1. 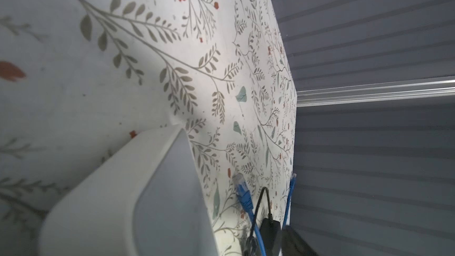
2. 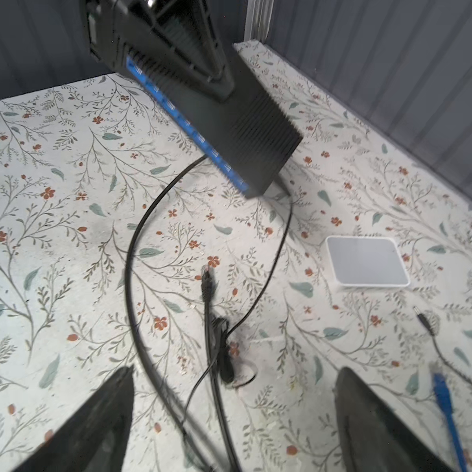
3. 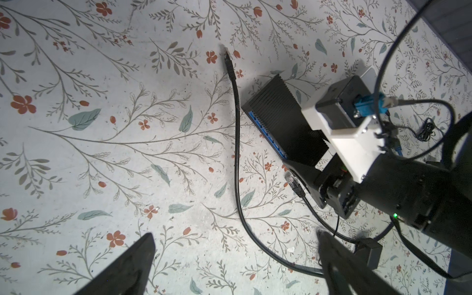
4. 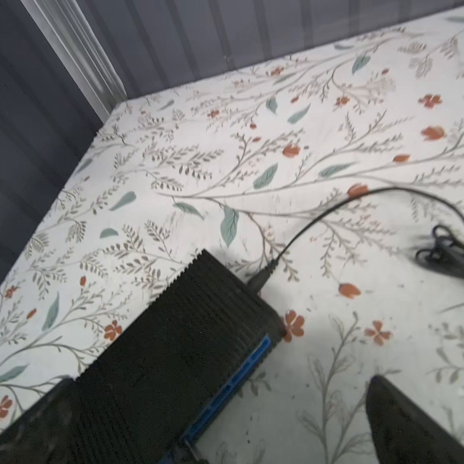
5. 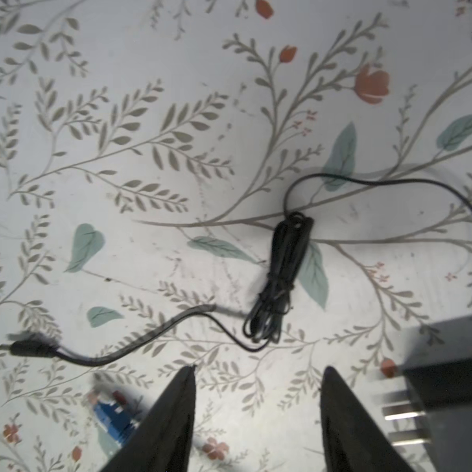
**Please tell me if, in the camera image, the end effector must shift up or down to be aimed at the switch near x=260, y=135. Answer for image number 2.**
up

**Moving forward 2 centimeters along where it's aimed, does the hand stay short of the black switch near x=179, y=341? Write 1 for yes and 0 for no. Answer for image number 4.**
1

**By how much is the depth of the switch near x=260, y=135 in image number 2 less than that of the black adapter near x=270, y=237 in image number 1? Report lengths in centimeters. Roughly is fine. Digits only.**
4

